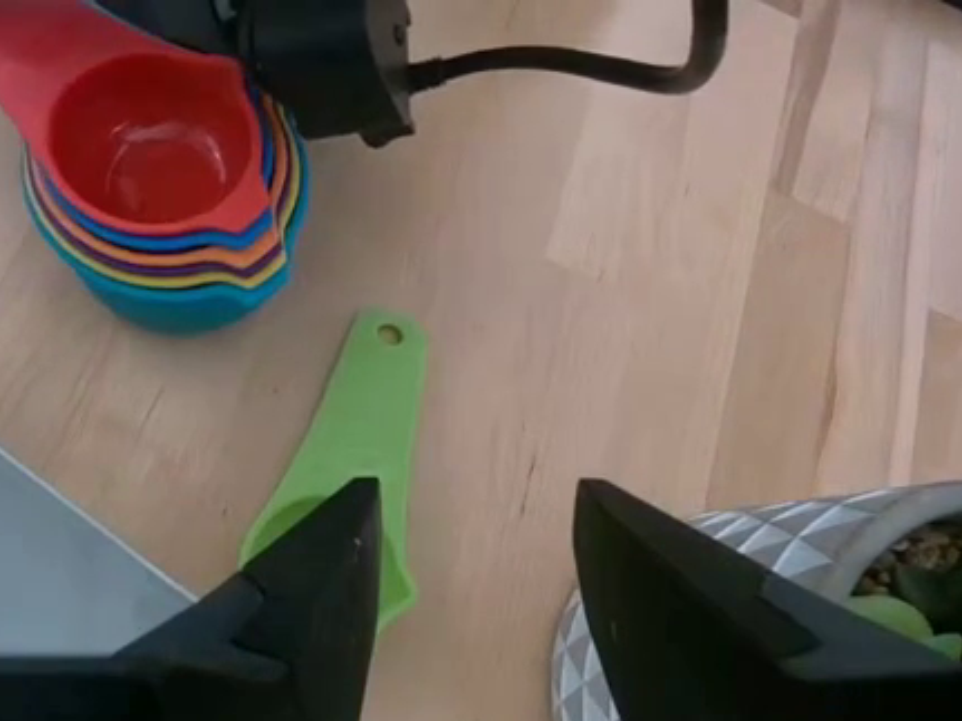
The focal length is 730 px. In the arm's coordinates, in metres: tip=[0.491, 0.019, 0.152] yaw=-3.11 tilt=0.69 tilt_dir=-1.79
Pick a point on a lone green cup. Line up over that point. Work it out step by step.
Lone green cup: pixel (367, 436)
Spot straight below the gripper: (354, 582)
Offset right in the image ≈ 0.002 m
Offset up in the image ≈ 0.048 m
Image right, in the arm's axes = (cos(yaw), sin(yaw)) = (cos(-3.11), sin(-3.11)) = (-1.000, -0.032)
Image up, in the arm's axes = (-sin(yaw), cos(yaw)) = (0.032, -1.000)
Move = offset right · image right + offset up · image up = 0.002 · (-1.000, -0.032) + 0.048 · (0.032, -1.000) = (0.000, -0.048) m
New position = tip + move = (0.491, 0.019) + (0.000, -0.048) = (0.491, -0.029) m
Length of the move = √(0.000² + (-0.048)²) = 0.048 m
Already lined up (within 0.02 m)? 0.048 ≥ 0.02, so no
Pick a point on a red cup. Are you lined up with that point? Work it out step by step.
Red cup: pixel (159, 139)
Spot straight below the gripper: (354, 582)
Offset right in the image ≈ -0.071 m
Offset up in the image ≈ 0.124 m
Image right, in the arm's axes = (cos(yaw), sin(yaw)) = (cos(-3.11), sin(-3.11)) = (-1.000, -0.032)
Image up, in the arm's axes = (-sin(yaw), cos(yaw)) = (0.032, -1.000)
Move = offset right · image right + offset up · image up = -0.071 · (-1.000, -0.032) + 0.124 · (0.032, -1.000) = (0.075, -0.122) m
New position = tip + move = (0.491, 0.019) + (0.075, -0.122) = (0.566, -0.103) m
Length of the move = √(0.075² + (-0.122)²) = 0.143 m
Lined up (within 0.02 m)? 0.143 ≥ 0.02, so no
